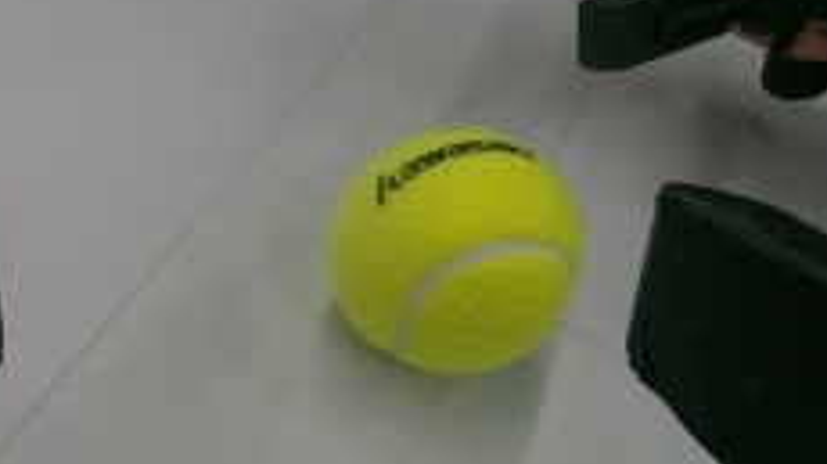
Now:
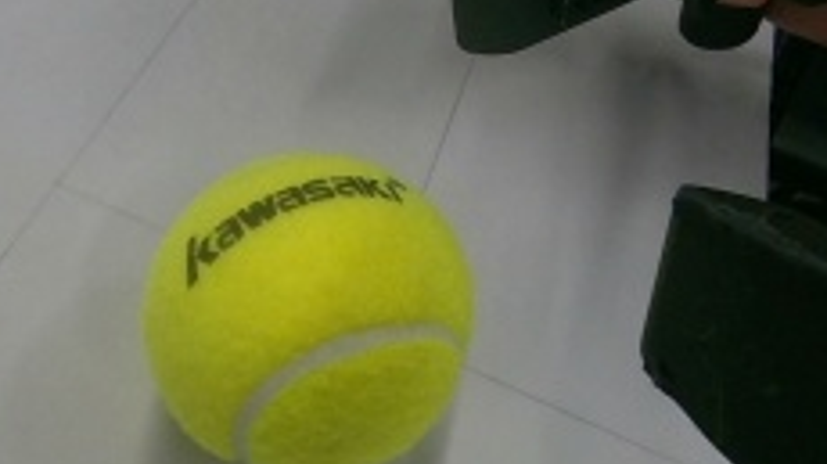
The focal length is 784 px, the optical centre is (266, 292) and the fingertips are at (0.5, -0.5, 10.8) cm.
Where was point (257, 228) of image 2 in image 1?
[432, 167]
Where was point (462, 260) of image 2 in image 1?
[576, 209]
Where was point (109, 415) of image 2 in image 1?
[286, 324]
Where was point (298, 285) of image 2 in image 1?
[461, 204]
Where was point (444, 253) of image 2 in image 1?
[564, 199]
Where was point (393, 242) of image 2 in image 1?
[529, 183]
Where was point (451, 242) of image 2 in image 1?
[569, 194]
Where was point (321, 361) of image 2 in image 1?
[474, 259]
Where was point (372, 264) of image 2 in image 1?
[514, 195]
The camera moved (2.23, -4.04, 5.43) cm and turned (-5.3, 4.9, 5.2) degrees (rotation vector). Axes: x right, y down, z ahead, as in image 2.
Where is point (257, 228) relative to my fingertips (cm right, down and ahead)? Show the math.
Same point in image 1: (432, 167)
Lens distortion: small
Corrected for the turn = (432, 167) rotated by (5.3, -4.9, -5.2) degrees = (350, 82)
Shift in y = 82 − 228 = -146 px
Pixels from centre = 82 − 292 = -210 px
Depth = (focal length × move down − pixels from centre × move ahead) / shift = (784 × (-4.04) − (-210) × 5.43) / (-146) = (-3167.36 − (-1140.3)) / (-146) = -2027.06 / (-146) = 13.9 cm
Right of the camera = (x − centre x) × depth / focal length = (257 − 266) × 13.9 / 784 = -0.2 cm
Down from the camera = (y − centre y) × depth / focal length = (228 − 292) × 13.9 / 784 = -1.1 cm
Offset = (right, down, depth) − fingertips = (-0.2, -1.1, 13.9) − (0.5, -0.5, 10.8) = (-0.7, -0.6, 3.1) cm
Between the fingers? no
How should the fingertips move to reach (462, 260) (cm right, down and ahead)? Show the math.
Same point in image 1: (576, 209)
Lens distortion: small
Corrected for the turn = (576, 209) rotated by (5.3, -4.9, -5.2) degrees = (493, 114)
Shift in y = 114 − 260 = -146 px
Pixels from centre = 114 − 292 = -178 px
Depth = (focal length × move down − pixels from centre × move ahead) / shift = (784 × (-4.04) − (-178) × 5.43) / (-146) = (-3167.36 − (-966.54)) / (-146) = -2200.82 / (-146) = 15.1 cm
Right of the camera = (x − centre x) × depth / focal length = (462 − 266) × 15.1 / 784 = 3.8 cm
Down from the camera = (y − centre y) × depth / focal length = (260 − 292) × 15.1 / 784 = -0.6 cm
Offset = (right, down, depth) − fingertips = (3.8, -0.6, 15.1) − (0.5, -0.5, 10.8) = (3.3, -0.1, 4.3) cm
Between the fingers? no
